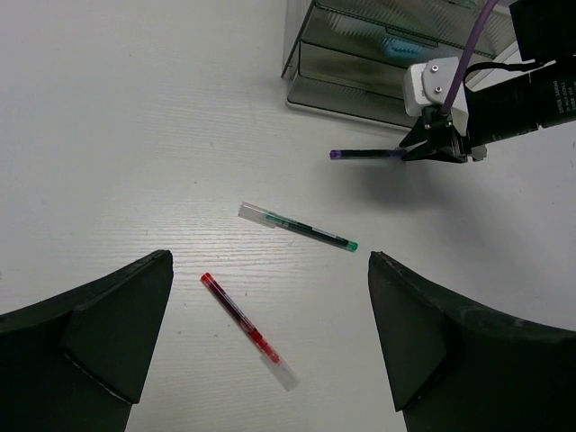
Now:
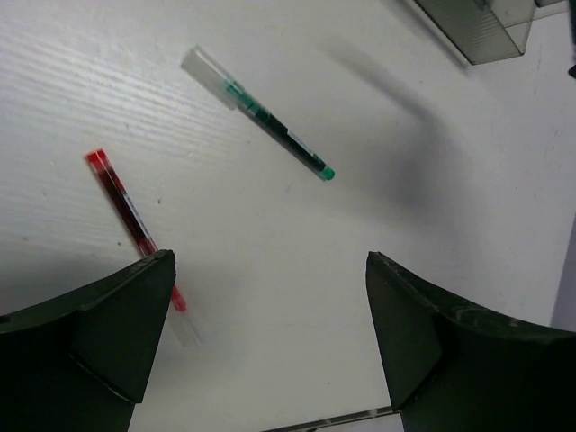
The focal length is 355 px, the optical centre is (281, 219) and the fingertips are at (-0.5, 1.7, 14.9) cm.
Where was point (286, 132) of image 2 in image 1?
[311, 229]
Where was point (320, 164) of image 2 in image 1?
[344, 241]
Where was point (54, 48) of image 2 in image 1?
[176, 230]
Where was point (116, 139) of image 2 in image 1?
[214, 265]
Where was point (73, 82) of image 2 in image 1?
[187, 243]
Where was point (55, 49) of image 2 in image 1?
[176, 230]
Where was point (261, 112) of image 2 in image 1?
[291, 223]
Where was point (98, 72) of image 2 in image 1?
[198, 234]
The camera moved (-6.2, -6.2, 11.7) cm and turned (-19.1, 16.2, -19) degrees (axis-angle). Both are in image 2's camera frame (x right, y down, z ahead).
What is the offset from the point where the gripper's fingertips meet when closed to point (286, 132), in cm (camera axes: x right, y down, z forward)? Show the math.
Same point in image 1: (311, 229)
Lens distortion: small
With the camera's turn undone = (311, 229) rotated by (19.1, -16.2, 19) degrees = (225, 100)
Parallax in x = 225 - 286 = -61 px
Pixels from centre = 225 - 281 = -56 px
Depth = (focal length * move right - pixels from centre * move ahead) / parallax = (355 * (-6.2) - (-56) * 11.7) / (-61) = (-2201 - (-655.2)) / (-61) = -1545.8 / (-61) = 25.3 cm
Right of the camera = (x - centre x) * depth / focal length = (286 - 281) * 25.3 / 355 = 0.4 cm
Down from the camera = (y - centre y) * depth / focal length = (132 - 219) * 25.3 / 355 = -6.2 cm
Offset = (right, down, depth) - fingertips = (0.4, -6.2, 25.3) - (-0.5, 1.7, 14.9) = (0.9, -7.9, 10.4) cm
Would the fingertips close on that exact spot? no
